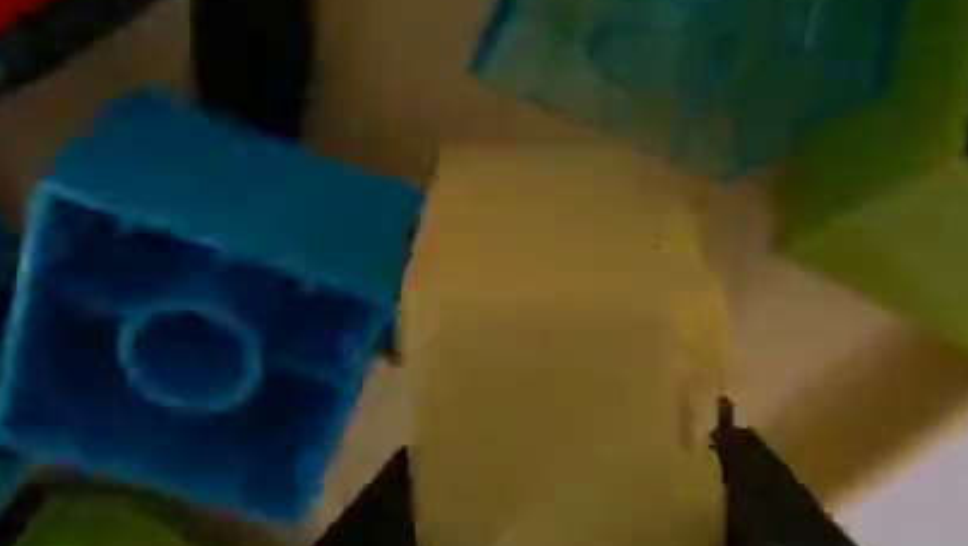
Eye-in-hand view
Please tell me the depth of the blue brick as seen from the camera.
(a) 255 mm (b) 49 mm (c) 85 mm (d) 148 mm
(c) 85 mm
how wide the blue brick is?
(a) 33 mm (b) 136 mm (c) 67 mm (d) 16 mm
(a) 33 mm
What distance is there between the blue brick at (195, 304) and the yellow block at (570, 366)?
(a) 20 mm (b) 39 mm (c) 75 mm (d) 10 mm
(b) 39 mm
